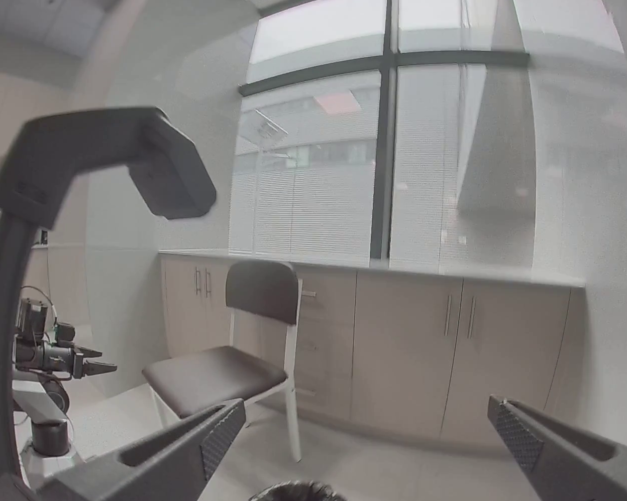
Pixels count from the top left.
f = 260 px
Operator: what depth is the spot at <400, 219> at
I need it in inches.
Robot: Approximately 53.3 inches
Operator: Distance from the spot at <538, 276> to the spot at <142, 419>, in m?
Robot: Approximately 1.841 meters
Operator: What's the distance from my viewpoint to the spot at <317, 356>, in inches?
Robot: Approximately 40.5 inches
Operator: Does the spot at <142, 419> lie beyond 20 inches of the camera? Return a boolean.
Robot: True
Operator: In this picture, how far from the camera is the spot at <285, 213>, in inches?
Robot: Approximately 68.2 inches
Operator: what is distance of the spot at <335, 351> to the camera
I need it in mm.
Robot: Approximately 989 millimeters
